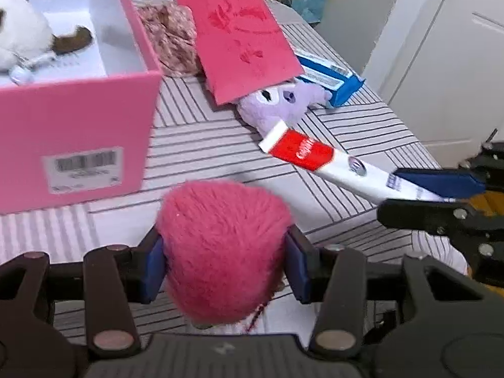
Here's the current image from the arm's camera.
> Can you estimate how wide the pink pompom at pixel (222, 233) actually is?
Best guess: 1.7 inches.
